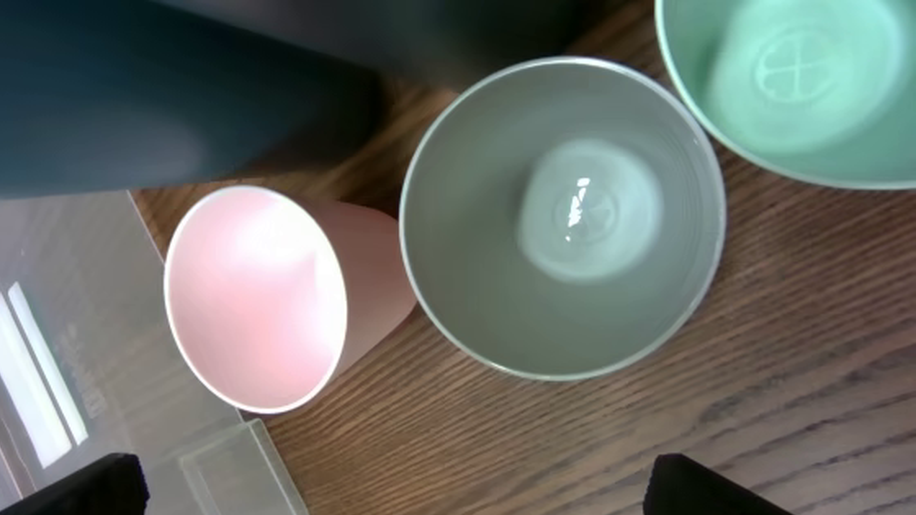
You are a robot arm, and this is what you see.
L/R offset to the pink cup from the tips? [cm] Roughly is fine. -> left by 4
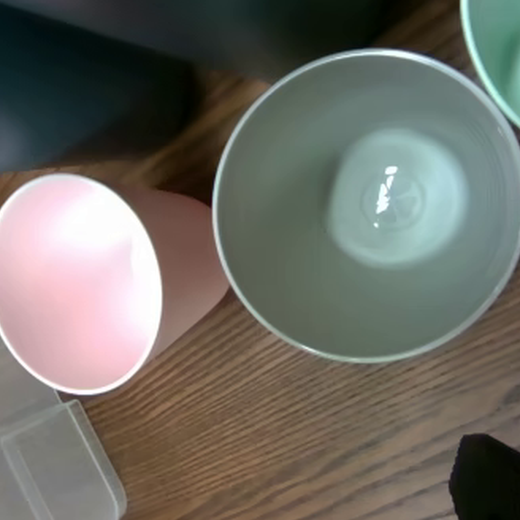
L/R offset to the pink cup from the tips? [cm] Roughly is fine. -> left by 4
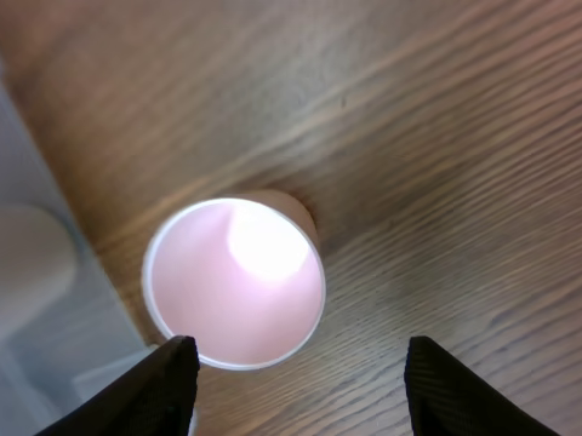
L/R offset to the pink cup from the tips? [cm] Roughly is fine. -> left by 4
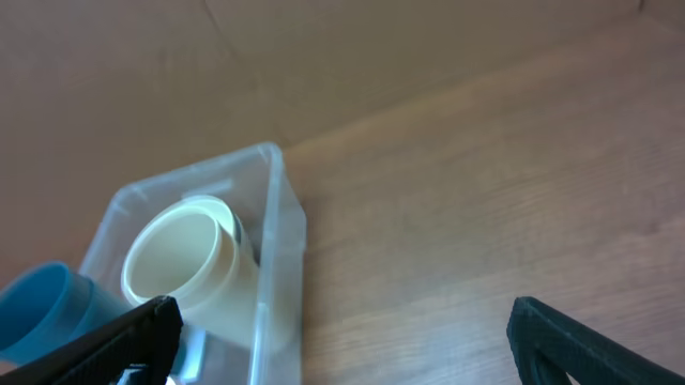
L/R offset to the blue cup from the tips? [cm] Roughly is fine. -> left by 26
